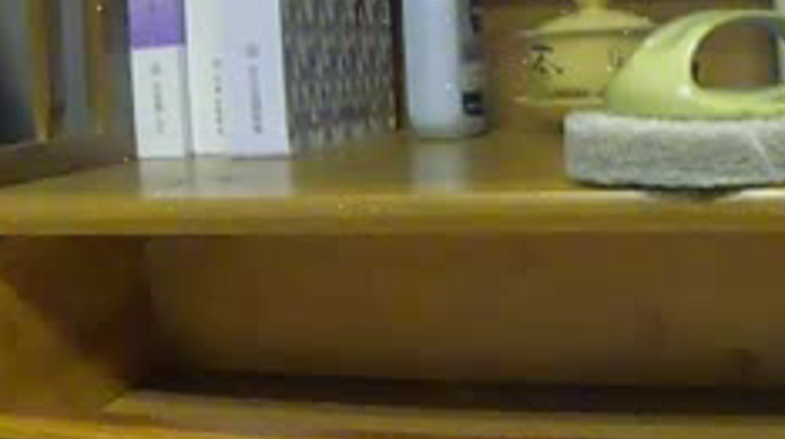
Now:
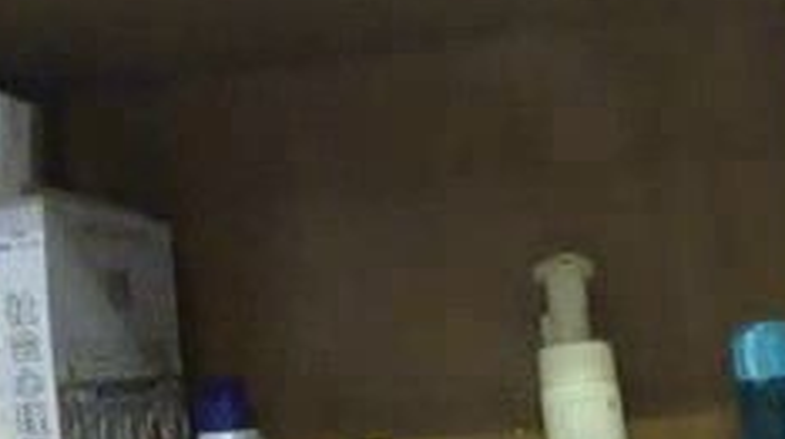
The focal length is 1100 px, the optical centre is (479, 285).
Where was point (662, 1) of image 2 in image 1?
out of view
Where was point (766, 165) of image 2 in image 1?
out of view
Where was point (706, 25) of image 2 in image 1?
out of view
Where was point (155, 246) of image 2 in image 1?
out of view
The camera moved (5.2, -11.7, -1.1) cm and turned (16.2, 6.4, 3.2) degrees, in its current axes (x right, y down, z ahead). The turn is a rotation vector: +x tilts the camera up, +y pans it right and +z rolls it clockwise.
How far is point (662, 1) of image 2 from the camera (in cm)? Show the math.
Same point in image 1: out of view, so can't triangulate
Estimated depth ≈ 65.5 cm
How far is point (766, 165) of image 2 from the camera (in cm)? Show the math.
Same point in image 1: out of view, so can't triangulate
Estimated depth ≈ 69.7 cm
